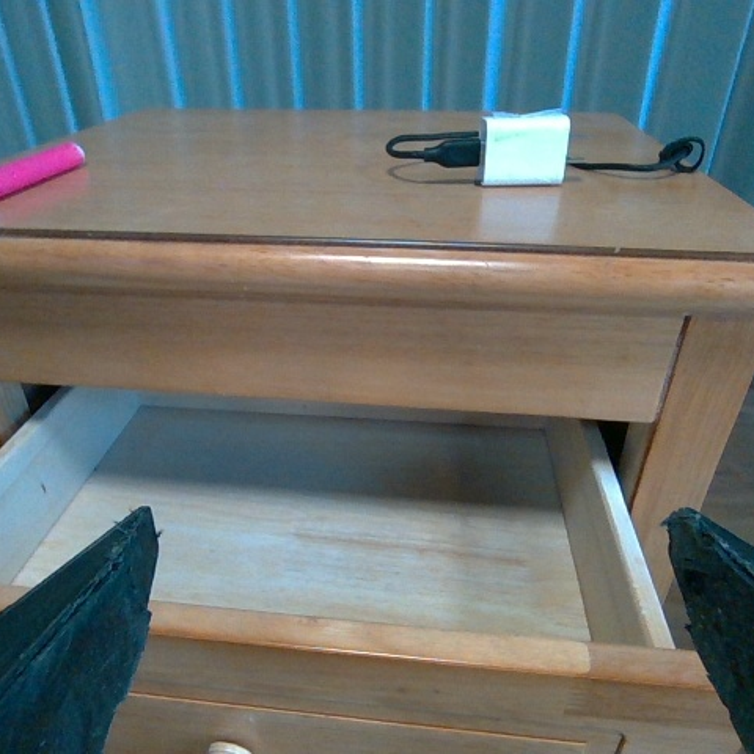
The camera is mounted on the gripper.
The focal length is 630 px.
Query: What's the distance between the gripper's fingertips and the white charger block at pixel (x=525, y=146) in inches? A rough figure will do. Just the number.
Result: 12
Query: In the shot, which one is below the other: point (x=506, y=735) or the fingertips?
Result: point (x=506, y=735)
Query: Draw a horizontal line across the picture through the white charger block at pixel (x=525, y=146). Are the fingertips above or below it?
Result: below
